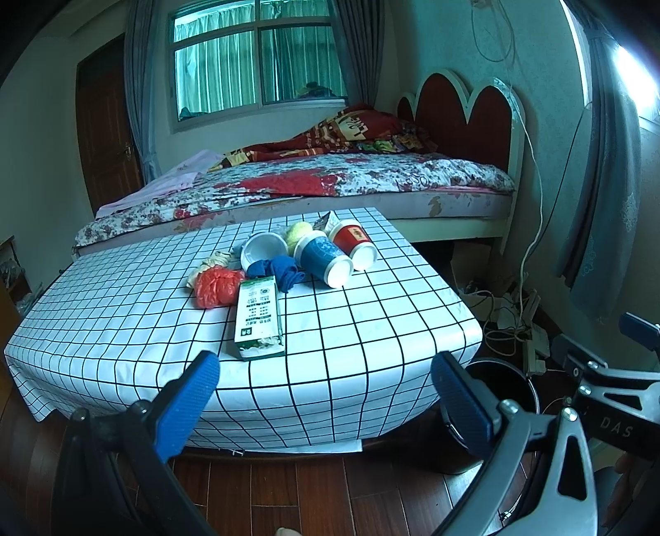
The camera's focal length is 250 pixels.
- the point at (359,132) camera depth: 135.7 centimeters
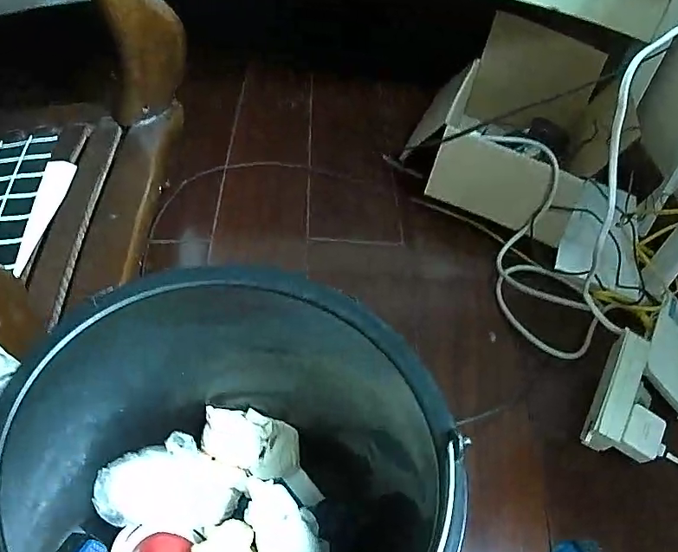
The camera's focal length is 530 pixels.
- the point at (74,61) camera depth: 66.9 centimeters
